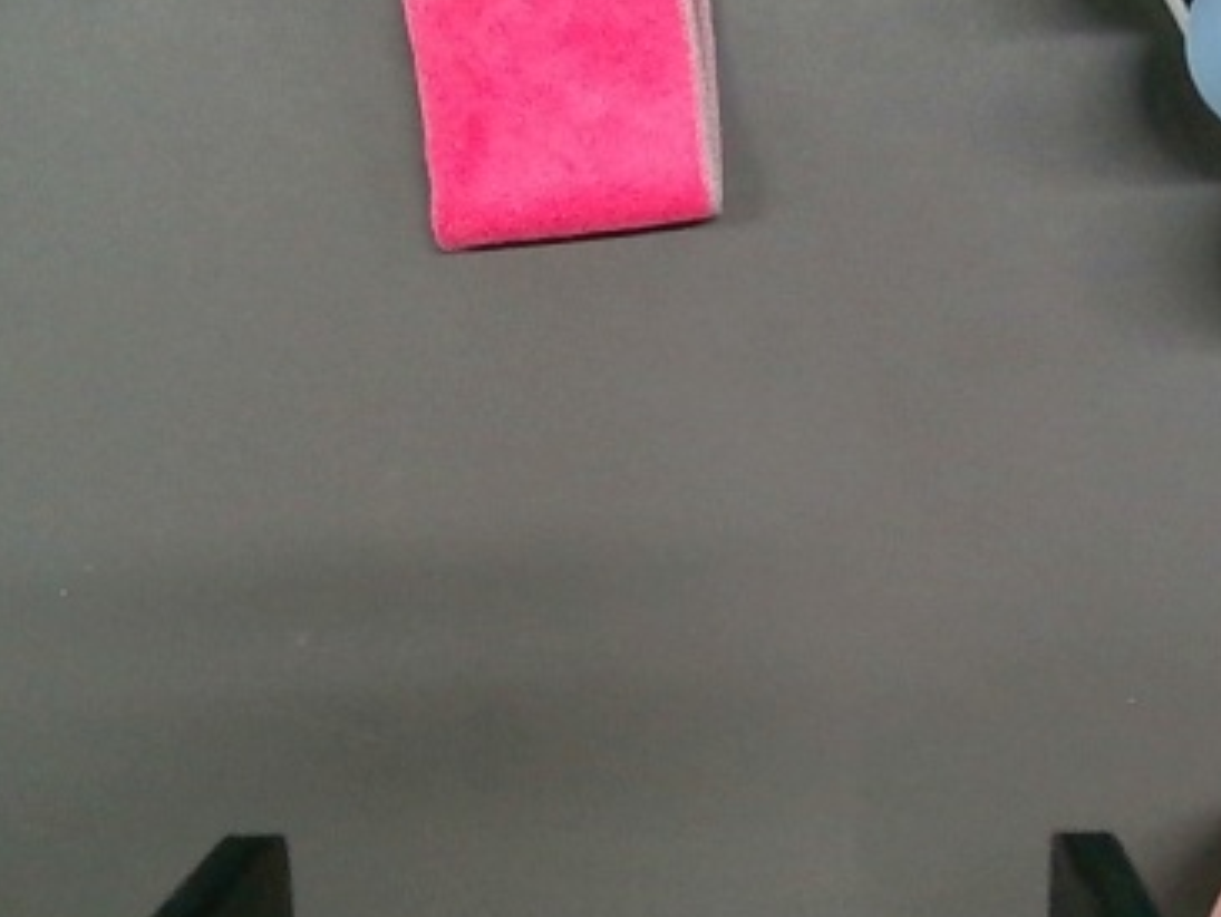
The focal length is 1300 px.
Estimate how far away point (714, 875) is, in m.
0.612
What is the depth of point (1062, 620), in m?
0.585
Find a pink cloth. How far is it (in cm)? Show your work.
Location: (563, 48)
Opposite edges: (423, 103), (709, 69)
Size in pixels = sqrt((709 - 423)^2 + (103 - 69)^2) = 288 px
Real size ≈ 11.9 cm
Depth = focal length * real size / size in pixels = 1300 * 11.9 / 288 = 53.7 cm
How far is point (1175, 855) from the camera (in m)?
0.603
